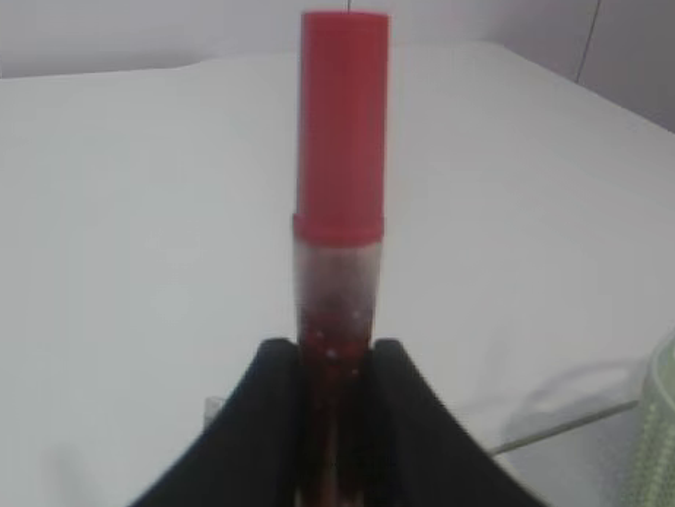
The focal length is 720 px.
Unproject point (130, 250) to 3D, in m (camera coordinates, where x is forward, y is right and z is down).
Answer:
(0.478, -0.138, -0.002)

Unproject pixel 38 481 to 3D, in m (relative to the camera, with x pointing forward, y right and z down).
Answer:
(0.326, -0.133, 0.101)

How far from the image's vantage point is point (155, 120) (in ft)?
2.143

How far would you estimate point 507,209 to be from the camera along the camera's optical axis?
57.5cm

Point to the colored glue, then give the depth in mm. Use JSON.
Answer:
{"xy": [344, 122], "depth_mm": 95}

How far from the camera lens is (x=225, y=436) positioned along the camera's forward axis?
8.9 cm

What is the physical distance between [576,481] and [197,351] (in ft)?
0.671

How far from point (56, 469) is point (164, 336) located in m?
0.098

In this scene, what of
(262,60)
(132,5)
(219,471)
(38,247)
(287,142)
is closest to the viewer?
(219,471)

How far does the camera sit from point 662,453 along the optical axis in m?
0.283

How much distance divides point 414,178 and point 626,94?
65.9 cm

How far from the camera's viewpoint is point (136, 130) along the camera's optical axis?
2.075 ft

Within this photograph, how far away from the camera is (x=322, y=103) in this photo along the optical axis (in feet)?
0.311

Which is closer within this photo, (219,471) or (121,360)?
(219,471)

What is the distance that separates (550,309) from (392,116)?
1.013 feet

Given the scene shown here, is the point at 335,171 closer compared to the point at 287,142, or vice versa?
the point at 335,171

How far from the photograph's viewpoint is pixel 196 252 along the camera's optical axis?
48.4cm

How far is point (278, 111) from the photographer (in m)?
0.694
